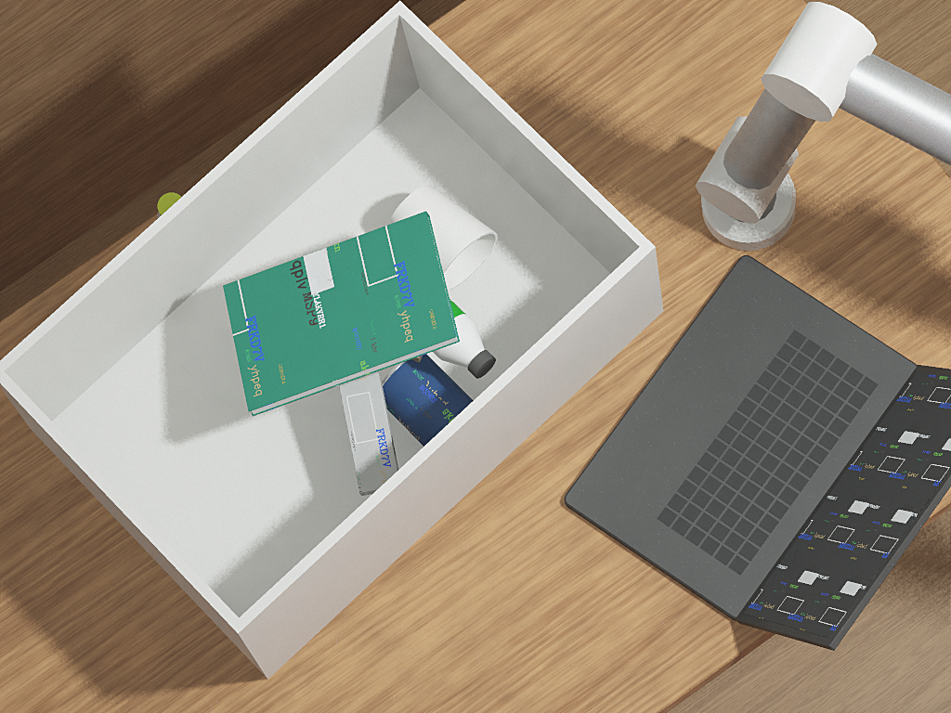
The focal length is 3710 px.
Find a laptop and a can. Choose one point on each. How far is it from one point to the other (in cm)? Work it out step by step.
Laptop: pixel (775, 460), depth ≈ 405.5 cm
Can: pixel (423, 397), depth ≈ 404.4 cm
Difference in the image plane ≈ 39.2 cm
Depth difference = 405.5 − 404.4 = 1.1 cm
Straight-line distance = √(difference in the image plane² + depth difference²) = √(39.2² + 1.1²) = 39.2 cm
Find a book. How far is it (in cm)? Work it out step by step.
Pixel: (340, 314)
Edge pixels: (236, 350), (443, 276)
Apparent size = √((443 − 236)² + (350 − 276)²) = 220 px
True size ≈ 24.2 cm
Depth = focal length × true size / apparent size = 3710 × 24.2 / 220 = 408.1 cm
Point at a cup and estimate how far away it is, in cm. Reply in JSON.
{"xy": [450, 233], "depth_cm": 408.5}
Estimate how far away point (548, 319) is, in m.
4.136
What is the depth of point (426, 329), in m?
3.956
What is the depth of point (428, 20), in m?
5.100
